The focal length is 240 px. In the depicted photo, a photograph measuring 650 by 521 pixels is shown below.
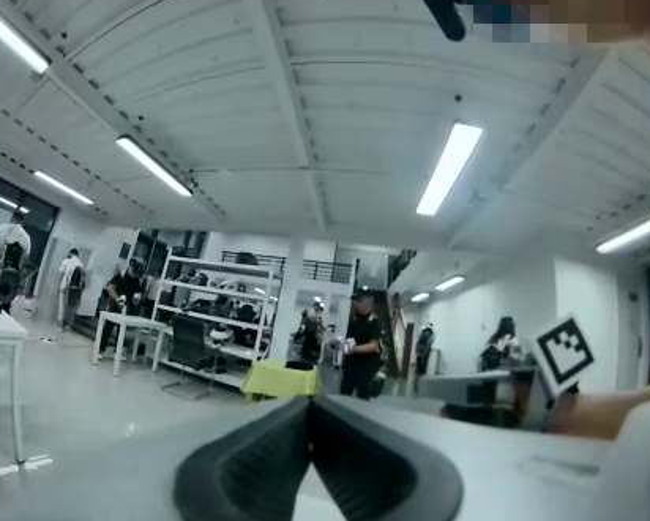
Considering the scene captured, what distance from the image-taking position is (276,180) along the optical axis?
315.8cm

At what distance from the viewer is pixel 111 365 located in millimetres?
2437

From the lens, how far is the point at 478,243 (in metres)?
3.770

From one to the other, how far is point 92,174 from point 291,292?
4.166 meters

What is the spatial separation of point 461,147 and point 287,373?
2614 mm

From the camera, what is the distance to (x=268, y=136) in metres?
2.377

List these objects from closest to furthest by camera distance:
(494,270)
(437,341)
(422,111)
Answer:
(422,111) → (494,270) → (437,341)

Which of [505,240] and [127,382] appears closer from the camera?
[127,382]

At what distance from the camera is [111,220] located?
13.929 feet

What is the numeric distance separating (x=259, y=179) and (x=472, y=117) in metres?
2.584

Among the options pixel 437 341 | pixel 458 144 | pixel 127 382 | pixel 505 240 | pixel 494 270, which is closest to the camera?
pixel 458 144

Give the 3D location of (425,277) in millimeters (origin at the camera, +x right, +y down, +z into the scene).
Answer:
(2255, 350, 5195)

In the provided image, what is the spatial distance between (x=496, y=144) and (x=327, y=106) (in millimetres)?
1615

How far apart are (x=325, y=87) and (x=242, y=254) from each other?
2738mm

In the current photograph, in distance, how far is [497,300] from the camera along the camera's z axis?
13.114 ft

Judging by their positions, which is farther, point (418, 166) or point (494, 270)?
point (494, 270)

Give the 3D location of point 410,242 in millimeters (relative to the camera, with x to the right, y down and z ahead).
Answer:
(1441, -313, 3925)

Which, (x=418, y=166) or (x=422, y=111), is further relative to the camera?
(x=418, y=166)

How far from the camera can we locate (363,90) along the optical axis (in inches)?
68.62

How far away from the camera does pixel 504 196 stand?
2.293m

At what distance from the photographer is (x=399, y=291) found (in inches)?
216.84

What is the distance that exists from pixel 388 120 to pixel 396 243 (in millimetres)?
2260

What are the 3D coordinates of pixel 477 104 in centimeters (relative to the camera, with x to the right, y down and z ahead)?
(125.7, -127.9, 162.6)
